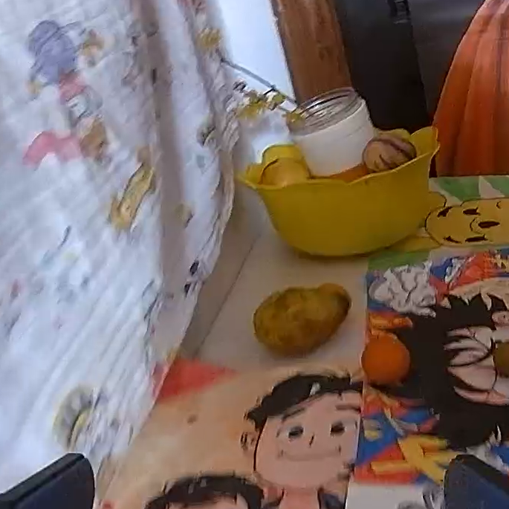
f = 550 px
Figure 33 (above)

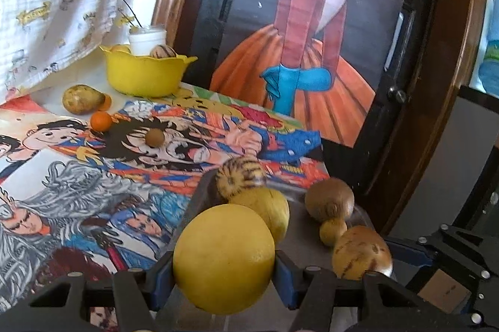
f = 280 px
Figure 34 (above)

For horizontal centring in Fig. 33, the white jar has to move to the left.
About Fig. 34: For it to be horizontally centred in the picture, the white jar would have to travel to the right.
